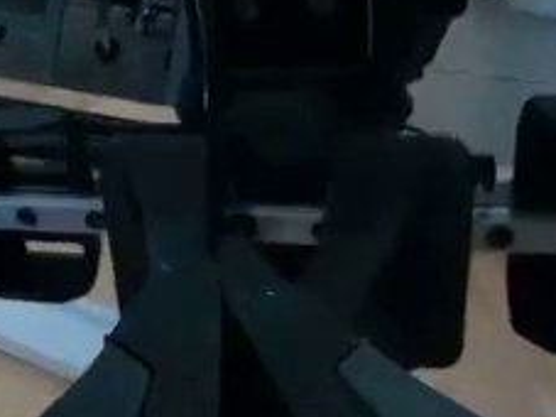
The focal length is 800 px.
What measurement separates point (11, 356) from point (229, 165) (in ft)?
0.710

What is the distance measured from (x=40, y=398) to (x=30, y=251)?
0.144 metres

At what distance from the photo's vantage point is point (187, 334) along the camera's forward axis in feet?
0.255

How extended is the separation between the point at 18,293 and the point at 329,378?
17.0 cm

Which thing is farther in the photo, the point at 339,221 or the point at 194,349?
the point at 339,221

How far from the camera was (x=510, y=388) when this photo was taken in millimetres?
437

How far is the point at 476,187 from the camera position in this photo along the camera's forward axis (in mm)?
196

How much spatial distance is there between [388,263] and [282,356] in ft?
0.338

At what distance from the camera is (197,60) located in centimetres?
19.9

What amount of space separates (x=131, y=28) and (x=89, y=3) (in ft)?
0.751

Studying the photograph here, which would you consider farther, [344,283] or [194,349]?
[344,283]

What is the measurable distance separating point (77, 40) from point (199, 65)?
3.542 meters

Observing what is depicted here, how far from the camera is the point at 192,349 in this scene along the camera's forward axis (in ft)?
0.246

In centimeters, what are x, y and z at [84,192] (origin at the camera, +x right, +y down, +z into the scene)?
(-5.5, -0.4, 22.1)

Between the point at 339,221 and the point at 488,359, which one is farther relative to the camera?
the point at 488,359

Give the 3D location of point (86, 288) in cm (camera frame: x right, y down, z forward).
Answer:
(-5.6, 2.3, 22.7)

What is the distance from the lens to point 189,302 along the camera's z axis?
8.5 cm

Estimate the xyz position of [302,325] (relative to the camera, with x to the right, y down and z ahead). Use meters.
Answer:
(0.002, 0.011, 0.082)

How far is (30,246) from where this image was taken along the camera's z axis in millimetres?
219

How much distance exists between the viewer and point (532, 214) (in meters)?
0.211

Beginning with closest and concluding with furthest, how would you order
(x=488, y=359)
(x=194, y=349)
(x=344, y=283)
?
(x=194, y=349), (x=344, y=283), (x=488, y=359)

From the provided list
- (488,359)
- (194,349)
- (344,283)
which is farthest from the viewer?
(488,359)

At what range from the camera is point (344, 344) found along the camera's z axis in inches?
3.08
